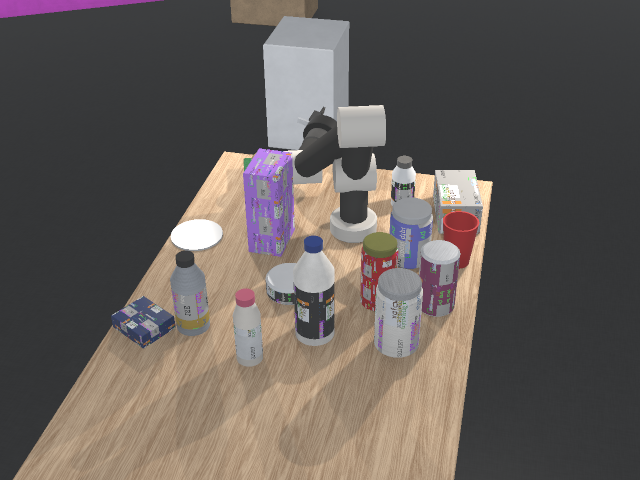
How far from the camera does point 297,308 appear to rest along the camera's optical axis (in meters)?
1.374

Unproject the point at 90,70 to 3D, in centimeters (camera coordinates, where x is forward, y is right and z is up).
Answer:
(396.3, -107.8, 79.6)

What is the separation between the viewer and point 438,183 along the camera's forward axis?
168.5 centimetres

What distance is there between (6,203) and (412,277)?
2155mm

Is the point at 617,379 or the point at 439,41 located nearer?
the point at 617,379

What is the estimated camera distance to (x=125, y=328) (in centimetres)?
141.2

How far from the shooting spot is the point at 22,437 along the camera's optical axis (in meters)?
2.168

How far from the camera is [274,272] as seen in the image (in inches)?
59.35

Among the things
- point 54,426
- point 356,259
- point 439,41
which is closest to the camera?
point 54,426

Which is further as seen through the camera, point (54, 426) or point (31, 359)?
point (31, 359)

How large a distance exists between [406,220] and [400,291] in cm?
23.3

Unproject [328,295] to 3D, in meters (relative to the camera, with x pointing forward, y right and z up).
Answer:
(1.351, 0.014, -0.089)

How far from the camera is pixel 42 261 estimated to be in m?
2.771

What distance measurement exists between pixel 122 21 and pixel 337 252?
10.688 feet

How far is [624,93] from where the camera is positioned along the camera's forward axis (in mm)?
3719

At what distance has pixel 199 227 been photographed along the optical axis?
5.500 ft

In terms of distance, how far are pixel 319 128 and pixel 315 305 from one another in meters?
0.563
